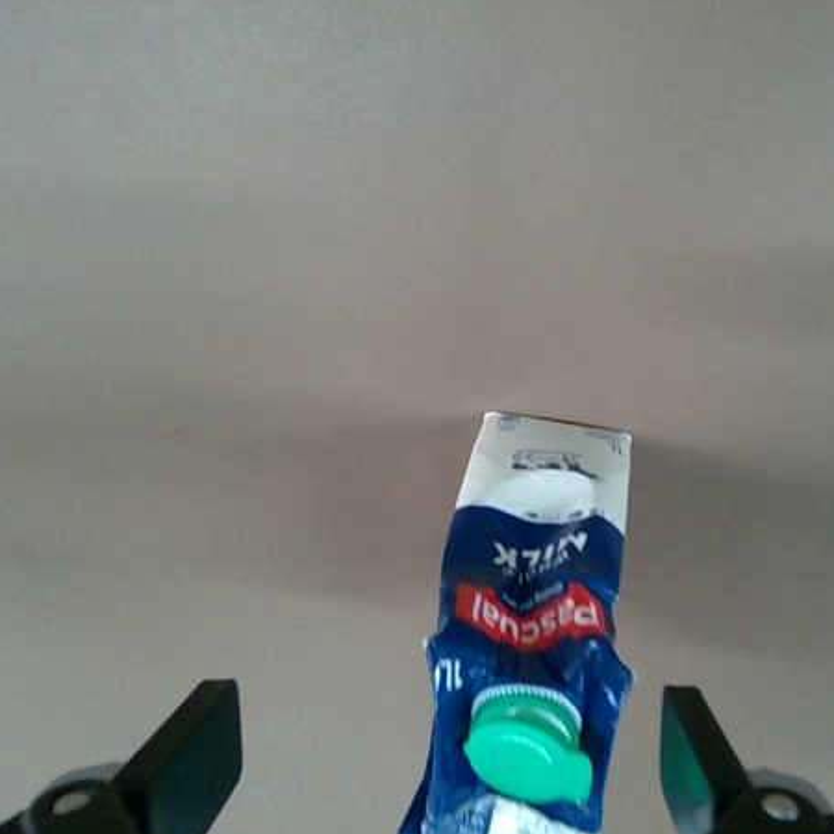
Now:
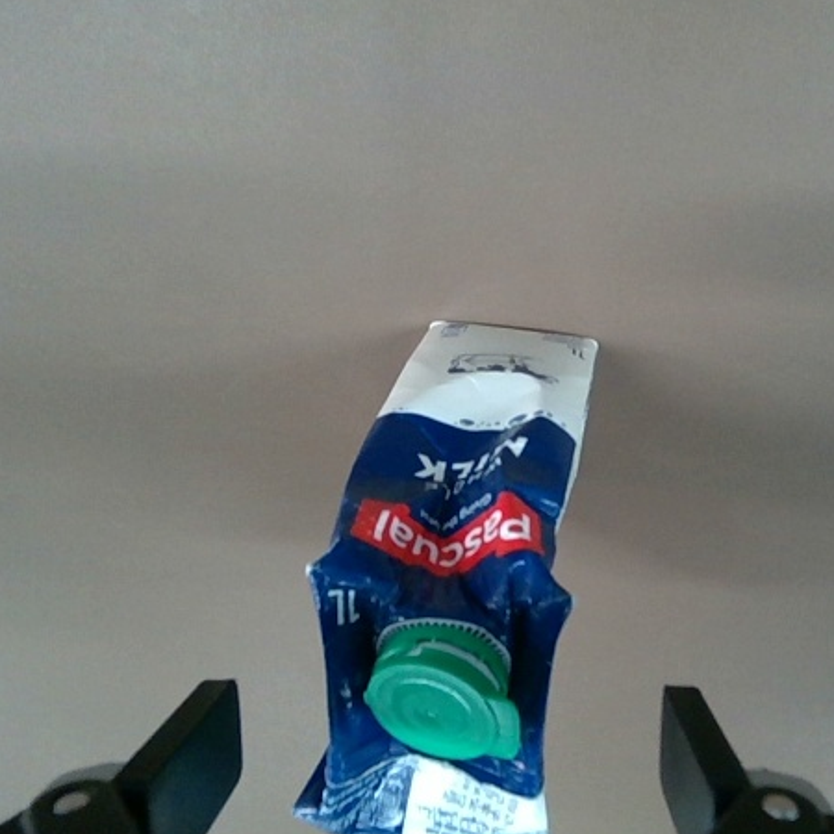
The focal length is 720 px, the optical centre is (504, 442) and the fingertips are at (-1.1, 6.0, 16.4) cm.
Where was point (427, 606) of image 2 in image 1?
[516, 676]
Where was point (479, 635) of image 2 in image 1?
[557, 700]
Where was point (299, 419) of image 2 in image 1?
[361, 492]
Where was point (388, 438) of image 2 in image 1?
[469, 528]
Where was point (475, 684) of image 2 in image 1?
[557, 741]
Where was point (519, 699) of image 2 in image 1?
[590, 754]
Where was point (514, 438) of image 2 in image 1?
[575, 533]
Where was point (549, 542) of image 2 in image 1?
[610, 624]
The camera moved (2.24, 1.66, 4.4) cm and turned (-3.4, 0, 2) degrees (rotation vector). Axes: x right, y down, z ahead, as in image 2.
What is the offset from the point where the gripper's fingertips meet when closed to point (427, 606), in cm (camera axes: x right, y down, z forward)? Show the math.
Same point in image 1: (516, 676)
Lens distortion: small
With the camera's turn undone = (516, 676) rotated by (3.4, 0, -2) degrees = (523, 629)
Shift in x = 523 - 427 = 96 px
Pixels from centre = 523 - 504 = 19 px
Depth = (focal length × move right - pixels from centre × move ahead) / shift = (720 × 2.24 - 19 × 4.4) / 96 = (1612.8 - 83.6) / 96 = 1529.2 / 96 = 15.9 cm
Right of the camera = (x - centre x) × depth / focal length = (427 - 504) × 15.9 / 720 = -1.7 cm
Down from the camera = (y - centre y) × depth / focal length = (606 - 442) × 15.9 / 720 = 3.6 cm
From the fingertips = (right, down, depth) - fingertips = (-1.7, 3.6, 15.9) - (-1.1, 6.0, 16.4) = (-0.6, -2.4, -0.5) cm
Is that point where the fingertips would close? no
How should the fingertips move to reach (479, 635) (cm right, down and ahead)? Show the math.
Same point in image 1: (557, 700)
Lens distortion: small
With the camera's turn undone = (557, 700) rotated by (3.4, 0, -2) degrees = (564, 651)
Shift in x = 564 - 479 = 85 px
Pixels from centre = 564 - 504 = 60 px
Depth = (focal length × move right - pixels from centre × move ahead) / shift = (720 × 2.24 - 60 × 4.4) / 85 = (1612.8 - 264) / 85 = 1348.8 / 85 = 15.9 cm
Right of the camera = (x - centre x) × depth / focal length = (479 - 504) × 15.9 / 720 = -0.6 cm
Down from the camera = (y - centre y) × depth / focal length = (635 - 442) × 15.9 / 720 = 4.3 cm
From the fingertips = (right, down, depth) - fingertips = (-0.6, 4.3, 15.9) - (-1.1, 6.0, 16.4) = (0.5, -1.7, -0.5) cm
Is that point where the fingertips would close? maybe
